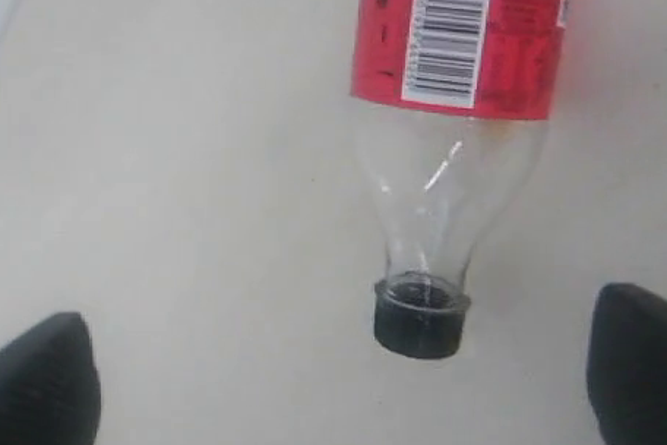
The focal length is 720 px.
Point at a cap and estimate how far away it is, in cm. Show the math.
Position in the image: (417, 315)
Edges: (375, 319), (464, 319)
Span in the image = 464 − 375 = 89 px
Real span ≈ 2.9 cm
Distance from the camera = focal length × real span ÷ span in the image = 720 × 2.9 ÷ 89 = 23.5 cm
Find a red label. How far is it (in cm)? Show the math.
Position in the image: (462, 15)
Edges: (360, 14), (562, 38)
Span in the image = √((562 − 360)² + (38 − 14)²) = 203 px
Real span ≈ 5.9 cm
Distance from the camera = focal length × real span ÷ span in the image = 720 × 5.9 ÷ 203 = 20.9 cm
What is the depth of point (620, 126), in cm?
22.7
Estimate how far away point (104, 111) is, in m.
0.42
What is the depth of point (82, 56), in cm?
43.2
